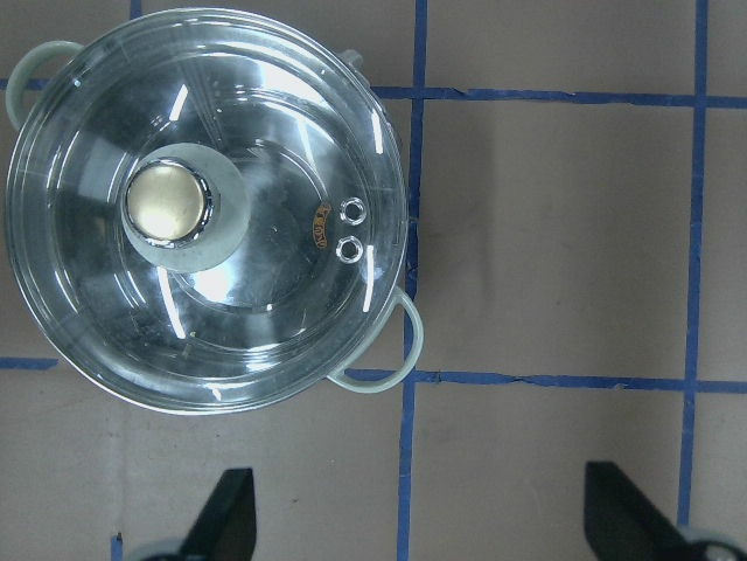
Left or right: which way must the jaws travel to line up with the pot handle @ [339, 376]?
Answer: left
Left or right: which way must the jaws travel to line up with the lid @ [206, 210]?
Answer: left
if the hand moves 25cm straight ahead, does it still fall short of the lid @ [206, 210]
Write 1 for yes and 0 for no.
Answer: 0
Is the pot handle @ [339, 376] still farther away than 11cm along the line the tool tip is pointing? Write 1 for yes and 0 for no.
Answer: 1
wrist cam: the lid @ [206, 210] above or below the jaws' center line, how far
I need it in centimetres.
Answer: up: 7.9cm
